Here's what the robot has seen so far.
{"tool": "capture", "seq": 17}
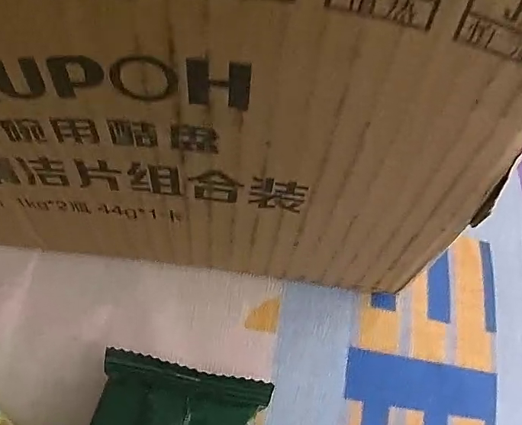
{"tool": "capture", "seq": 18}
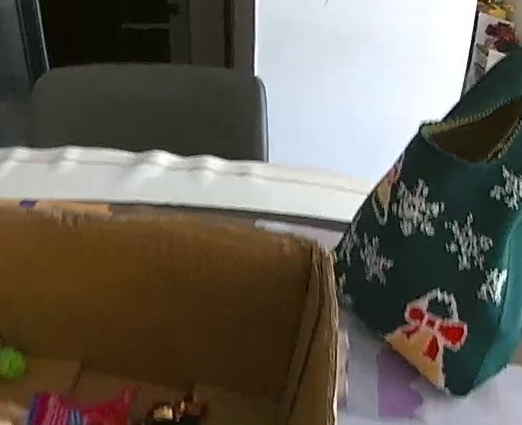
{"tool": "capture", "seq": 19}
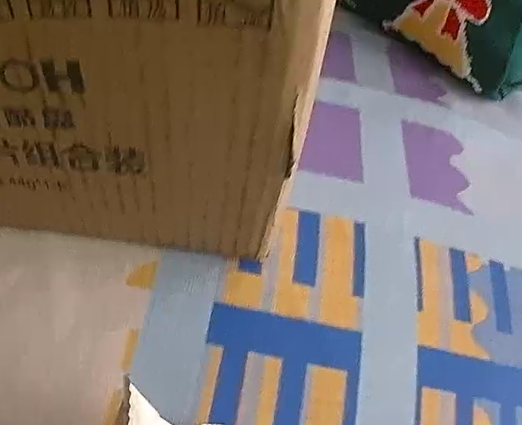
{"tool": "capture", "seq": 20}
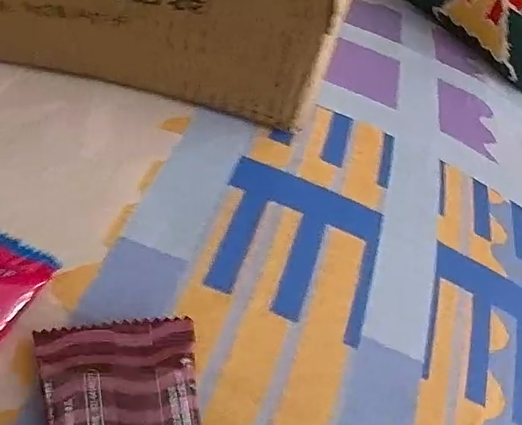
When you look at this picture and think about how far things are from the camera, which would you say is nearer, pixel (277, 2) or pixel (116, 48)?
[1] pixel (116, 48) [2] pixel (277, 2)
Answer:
[2]
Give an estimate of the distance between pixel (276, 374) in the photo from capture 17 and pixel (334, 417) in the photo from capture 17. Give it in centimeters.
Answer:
2.4 cm
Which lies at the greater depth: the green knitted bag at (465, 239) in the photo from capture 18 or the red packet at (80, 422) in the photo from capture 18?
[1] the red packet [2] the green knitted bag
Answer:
[2]
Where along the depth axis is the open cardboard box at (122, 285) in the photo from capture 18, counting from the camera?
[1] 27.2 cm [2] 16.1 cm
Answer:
[1]
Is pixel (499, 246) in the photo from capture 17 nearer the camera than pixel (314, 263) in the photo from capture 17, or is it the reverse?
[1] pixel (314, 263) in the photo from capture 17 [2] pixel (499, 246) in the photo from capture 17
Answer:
[1]
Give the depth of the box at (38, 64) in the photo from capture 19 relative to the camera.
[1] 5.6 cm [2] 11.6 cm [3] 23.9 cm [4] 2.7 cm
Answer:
[2]
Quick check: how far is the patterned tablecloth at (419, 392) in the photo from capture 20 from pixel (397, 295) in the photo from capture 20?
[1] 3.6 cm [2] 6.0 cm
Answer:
[1]
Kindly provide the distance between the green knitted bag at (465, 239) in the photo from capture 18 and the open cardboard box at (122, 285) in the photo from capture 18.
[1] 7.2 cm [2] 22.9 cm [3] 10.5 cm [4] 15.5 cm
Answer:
[2]
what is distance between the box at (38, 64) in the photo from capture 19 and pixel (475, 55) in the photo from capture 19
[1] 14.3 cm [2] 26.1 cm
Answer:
[2]
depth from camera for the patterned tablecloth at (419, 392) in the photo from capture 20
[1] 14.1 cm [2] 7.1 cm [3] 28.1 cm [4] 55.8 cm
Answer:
[1]
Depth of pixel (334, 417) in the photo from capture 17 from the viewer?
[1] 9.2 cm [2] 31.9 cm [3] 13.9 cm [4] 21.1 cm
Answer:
[3]
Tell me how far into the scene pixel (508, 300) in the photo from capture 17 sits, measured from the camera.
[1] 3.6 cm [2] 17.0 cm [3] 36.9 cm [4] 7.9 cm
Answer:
[2]
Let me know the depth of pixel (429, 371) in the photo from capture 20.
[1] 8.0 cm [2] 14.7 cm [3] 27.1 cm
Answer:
[2]
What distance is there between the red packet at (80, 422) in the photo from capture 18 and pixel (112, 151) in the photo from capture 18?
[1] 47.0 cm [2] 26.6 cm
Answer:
[1]
